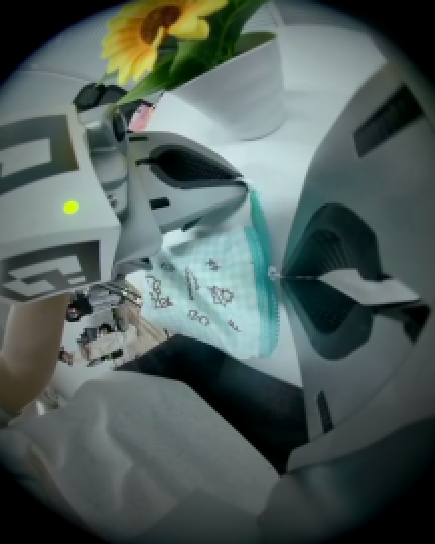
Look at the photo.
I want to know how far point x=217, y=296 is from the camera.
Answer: It's about 12.8 centimeters away.
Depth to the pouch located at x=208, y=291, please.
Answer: Approximately 13.2 centimeters.
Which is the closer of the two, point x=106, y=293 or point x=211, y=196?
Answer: Point x=211, y=196 sits closer.
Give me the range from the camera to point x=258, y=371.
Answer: It's 14.2 centimeters away.
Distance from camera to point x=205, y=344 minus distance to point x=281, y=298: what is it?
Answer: About 5.8 centimeters further away.
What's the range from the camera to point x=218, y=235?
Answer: Approximately 13.5 centimeters.
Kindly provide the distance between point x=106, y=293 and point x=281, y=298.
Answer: Around 256.9 centimeters.
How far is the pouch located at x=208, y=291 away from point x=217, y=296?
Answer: It's about 1.1 centimeters.
